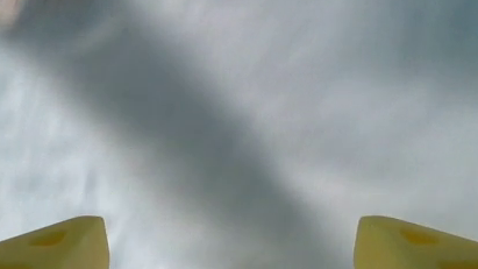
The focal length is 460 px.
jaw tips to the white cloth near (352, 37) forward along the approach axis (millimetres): 44
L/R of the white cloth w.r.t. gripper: right
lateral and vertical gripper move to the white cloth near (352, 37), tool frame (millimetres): right 33, then up 26
